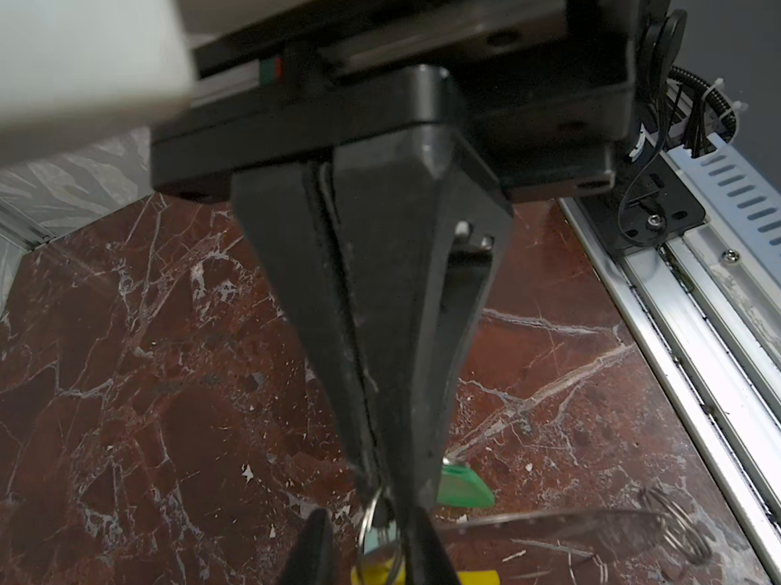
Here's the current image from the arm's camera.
1. Along the gripper's pointing direction, how far is the fingertip plane from the yellow segment?
A. 4.8 centimetres
B. 44.8 centimetres
C. 10.1 centimetres
D. 21.3 centimetres
C
2. gripper has to go right for the yellow segment?
A. Yes
B. No
A
